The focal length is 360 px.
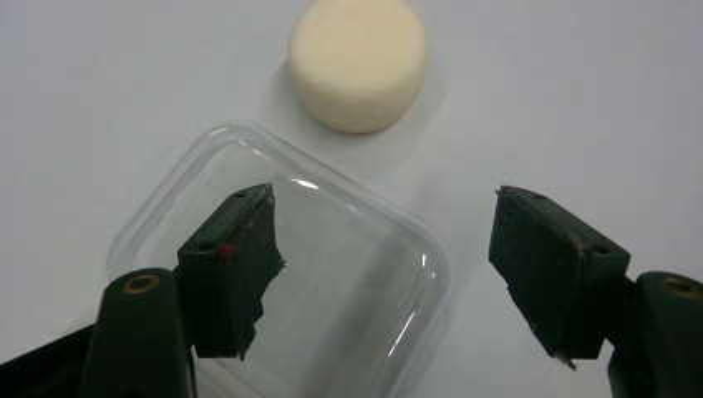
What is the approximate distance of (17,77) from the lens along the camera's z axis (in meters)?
0.212

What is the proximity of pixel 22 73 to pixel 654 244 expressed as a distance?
1.141 ft

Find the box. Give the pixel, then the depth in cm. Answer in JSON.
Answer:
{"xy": [290, 274], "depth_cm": 16.4}

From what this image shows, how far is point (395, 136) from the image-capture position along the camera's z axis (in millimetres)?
183

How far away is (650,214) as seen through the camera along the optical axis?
0.536 ft

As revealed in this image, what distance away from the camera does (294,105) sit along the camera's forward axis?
0.193 metres

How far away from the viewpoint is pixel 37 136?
197 millimetres

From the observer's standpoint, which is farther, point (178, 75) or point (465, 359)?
point (178, 75)

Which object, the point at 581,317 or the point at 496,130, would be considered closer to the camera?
the point at 581,317

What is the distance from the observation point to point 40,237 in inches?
6.98

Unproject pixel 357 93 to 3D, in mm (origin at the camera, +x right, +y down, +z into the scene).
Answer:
(2, -44, 152)

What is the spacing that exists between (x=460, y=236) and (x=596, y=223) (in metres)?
0.062

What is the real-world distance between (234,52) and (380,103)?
0.105m

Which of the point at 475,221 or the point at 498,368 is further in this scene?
the point at 475,221

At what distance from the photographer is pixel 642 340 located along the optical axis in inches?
2.40

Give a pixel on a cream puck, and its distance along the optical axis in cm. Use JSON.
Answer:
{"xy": [357, 63], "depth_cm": 15.5}

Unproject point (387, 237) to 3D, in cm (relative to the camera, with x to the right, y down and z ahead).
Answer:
(1.6, 1.8, 16.7)

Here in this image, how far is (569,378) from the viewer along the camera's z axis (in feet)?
0.472

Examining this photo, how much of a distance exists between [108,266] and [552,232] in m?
0.186
